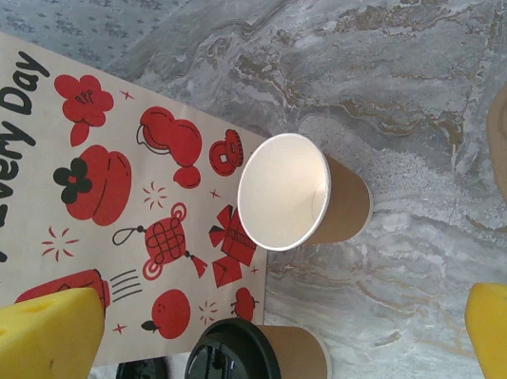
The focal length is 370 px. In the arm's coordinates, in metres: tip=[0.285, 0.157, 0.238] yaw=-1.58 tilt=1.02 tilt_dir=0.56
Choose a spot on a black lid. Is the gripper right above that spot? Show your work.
Black lid: pixel (232, 359)
Going straight down, the gripper lands at: (500, 301)
Gap right in the image: about -0.145 m
Gap up in the image: about -0.033 m
Image right, in the arm's axes = (cos(yaw), sin(yaw)) = (cos(-1.58), sin(-1.58)) = (-0.009, -1.000)
Image up, in the arm's axes = (-sin(yaw), cos(yaw)) = (1.000, -0.009)
Move = gap right * image right + gap up * image up = -0.145 * (-0.009, -1.000) + (-0.033) * (1.000, -0.009) = (-0.032, 0.145) m
New position = tip + move = (0.285, 0.157) + (-0.032, 0.145) = (0.253, 0.302) m
Length of the move = sqrt((-0.032)^2 + 0.145^2) = 0.148 m
Lined up (within 0.02 m)? 0.148 >= 0.02, so no
